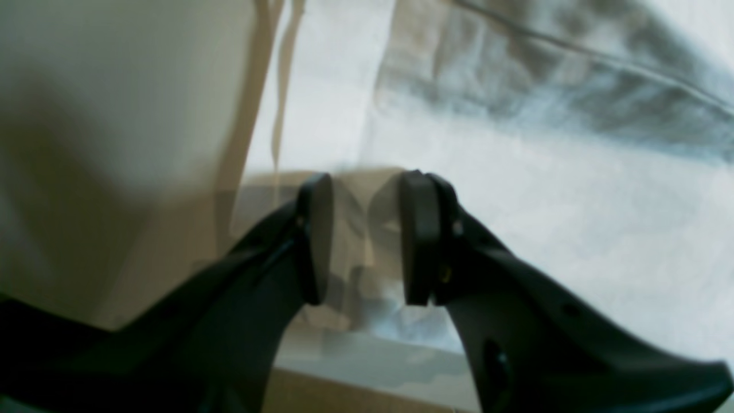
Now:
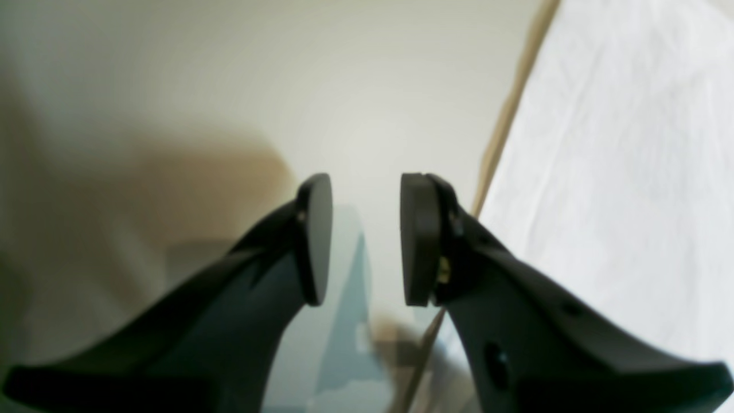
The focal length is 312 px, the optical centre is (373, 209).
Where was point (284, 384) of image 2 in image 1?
[154, 120]
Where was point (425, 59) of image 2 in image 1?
out of view
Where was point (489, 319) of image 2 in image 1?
on the gripper
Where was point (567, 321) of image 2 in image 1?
on the gripper
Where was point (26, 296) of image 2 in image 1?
out of view
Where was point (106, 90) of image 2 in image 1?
out of view
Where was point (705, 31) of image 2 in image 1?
out of view
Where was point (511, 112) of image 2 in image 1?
out of view
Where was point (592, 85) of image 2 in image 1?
out of view
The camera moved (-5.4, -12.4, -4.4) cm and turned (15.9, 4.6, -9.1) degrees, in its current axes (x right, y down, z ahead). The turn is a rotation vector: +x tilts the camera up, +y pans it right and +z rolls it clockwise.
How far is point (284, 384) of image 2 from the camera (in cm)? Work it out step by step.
Match in image 1: (154, 120)
Lens distortion: small
Corrected for the turn = (154, 120) rotated by (-15.9, -4.6, 9.1) degrees = (138, 171)
Parallax in y = 171 - 384 = -213 px
Pixels from centre = 171 - 209 = -38 px
Depth = (focal length · move down - pixels from centre · move ahead) / parallax = (312 · (-12.4) - (-38) · (-4.4)) / (-213) = (-3868.8 - 167.2) / (-213) = -4036 / (-213) = 18.9 cm
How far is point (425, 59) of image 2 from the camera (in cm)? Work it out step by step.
Match in image 1: out of view, so can't triangulate
Estimated depth ≈ 19.4 cm
